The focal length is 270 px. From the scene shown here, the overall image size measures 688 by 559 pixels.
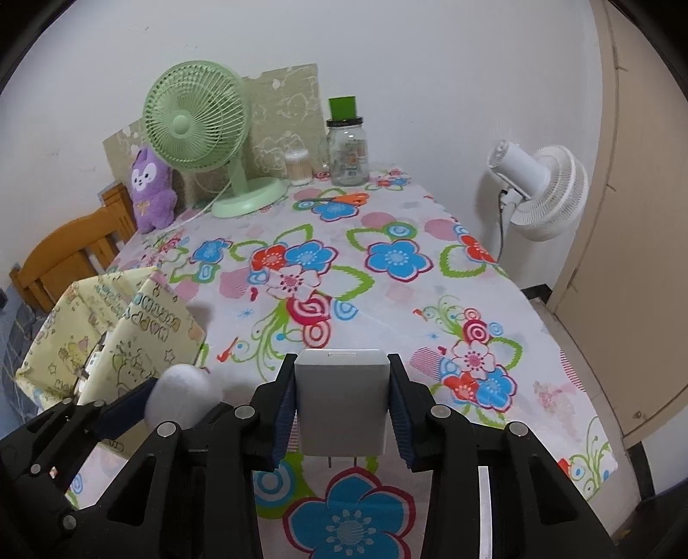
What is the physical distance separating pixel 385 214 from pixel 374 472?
0.354m

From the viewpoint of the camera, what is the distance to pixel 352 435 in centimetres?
10.7

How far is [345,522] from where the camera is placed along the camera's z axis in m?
0.125

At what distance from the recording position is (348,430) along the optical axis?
0.350 feet

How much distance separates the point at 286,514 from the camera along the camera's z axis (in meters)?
0.130

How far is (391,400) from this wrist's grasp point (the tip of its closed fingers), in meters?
0.035

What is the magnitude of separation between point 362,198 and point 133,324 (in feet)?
1.339

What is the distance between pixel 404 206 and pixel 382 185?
0.106 meters

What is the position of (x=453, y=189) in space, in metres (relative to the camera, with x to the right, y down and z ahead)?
(0.329, -0.307, 0.685)

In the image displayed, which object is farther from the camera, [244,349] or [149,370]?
[244,349]

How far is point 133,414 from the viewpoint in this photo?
0.103m

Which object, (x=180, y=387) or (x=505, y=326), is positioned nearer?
(x=180, y=387)

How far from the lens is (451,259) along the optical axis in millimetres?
304

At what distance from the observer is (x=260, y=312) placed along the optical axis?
10.67 inches

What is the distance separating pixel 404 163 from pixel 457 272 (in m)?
0.464

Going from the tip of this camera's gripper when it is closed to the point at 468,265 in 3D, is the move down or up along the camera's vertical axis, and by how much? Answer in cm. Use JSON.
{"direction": "up", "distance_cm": 7.2}

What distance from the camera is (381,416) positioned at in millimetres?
106

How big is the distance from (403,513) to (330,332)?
0.553 feet

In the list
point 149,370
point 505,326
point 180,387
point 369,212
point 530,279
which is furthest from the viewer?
point 530,279

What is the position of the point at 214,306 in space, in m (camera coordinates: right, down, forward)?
(-0.150, 0.014, 0.287)

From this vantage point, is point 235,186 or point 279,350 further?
point 235,186

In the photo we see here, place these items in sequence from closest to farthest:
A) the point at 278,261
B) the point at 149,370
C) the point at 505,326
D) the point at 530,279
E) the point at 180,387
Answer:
1. the point at 180,387
2. the point at 149,370
3. the point at 505,326
4. the point at 278,261
5. the point at 530,279

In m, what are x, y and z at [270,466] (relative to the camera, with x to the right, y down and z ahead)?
(-0.021, 0.051, 0.065)

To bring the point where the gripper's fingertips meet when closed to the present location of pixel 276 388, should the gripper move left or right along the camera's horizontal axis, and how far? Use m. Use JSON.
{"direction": "left", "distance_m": 0.025}

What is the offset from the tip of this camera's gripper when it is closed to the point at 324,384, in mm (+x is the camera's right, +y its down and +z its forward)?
(-8, 0, -27)

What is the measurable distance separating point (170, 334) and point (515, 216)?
760 mm

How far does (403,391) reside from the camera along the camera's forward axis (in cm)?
9.0
